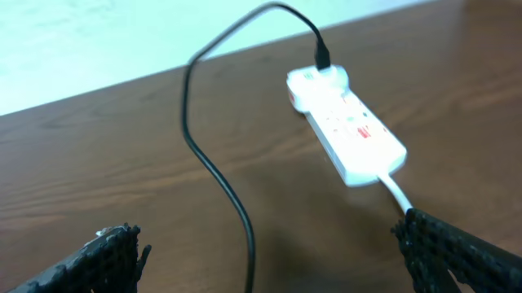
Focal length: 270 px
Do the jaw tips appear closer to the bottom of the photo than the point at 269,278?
No.
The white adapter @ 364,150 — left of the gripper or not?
No.
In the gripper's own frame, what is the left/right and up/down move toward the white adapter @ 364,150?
Right 0.100 meters / down 0.038 meters.
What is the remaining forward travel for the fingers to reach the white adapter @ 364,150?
Approximately 0.156 meters.
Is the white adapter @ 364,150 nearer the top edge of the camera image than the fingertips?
Yes.
